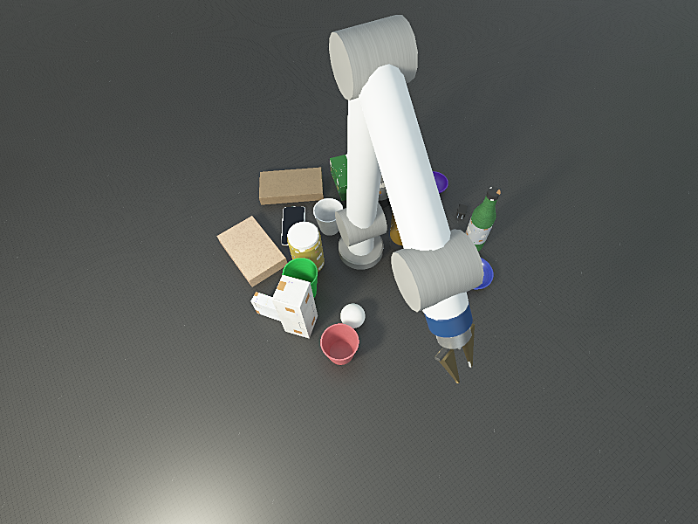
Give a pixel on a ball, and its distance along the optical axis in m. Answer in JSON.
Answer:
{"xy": [352, 315], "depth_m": 1.045}

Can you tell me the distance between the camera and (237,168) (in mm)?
1392

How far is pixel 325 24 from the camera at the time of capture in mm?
1811

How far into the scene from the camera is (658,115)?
4.809 feet

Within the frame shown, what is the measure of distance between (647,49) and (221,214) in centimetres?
177.2

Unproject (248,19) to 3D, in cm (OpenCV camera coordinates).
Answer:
(-44.6, -107.3, 184.5)

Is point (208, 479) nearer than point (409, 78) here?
No

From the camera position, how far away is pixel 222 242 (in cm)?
119.6

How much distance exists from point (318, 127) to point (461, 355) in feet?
3.016

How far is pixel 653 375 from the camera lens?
1.010m

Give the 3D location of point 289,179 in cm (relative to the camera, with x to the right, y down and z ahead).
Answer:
(-18.9, -26.1, 131.6)

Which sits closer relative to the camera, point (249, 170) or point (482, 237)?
point (482, 237)

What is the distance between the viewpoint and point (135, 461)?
94.4cm

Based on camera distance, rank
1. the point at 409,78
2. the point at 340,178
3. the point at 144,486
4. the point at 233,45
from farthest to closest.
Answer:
the point at 233,45 → the point at 340,178 → the point at 144,486 → the point at 409,78

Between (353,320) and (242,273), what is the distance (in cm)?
35.3

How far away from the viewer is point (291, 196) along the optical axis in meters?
1.285

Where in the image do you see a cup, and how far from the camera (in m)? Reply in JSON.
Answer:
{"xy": [327, 214], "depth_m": 1.253}

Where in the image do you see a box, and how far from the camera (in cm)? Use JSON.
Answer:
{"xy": [264, 306], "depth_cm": 105.0}

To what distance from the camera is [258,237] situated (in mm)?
1201

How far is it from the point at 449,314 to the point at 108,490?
0.847 meters
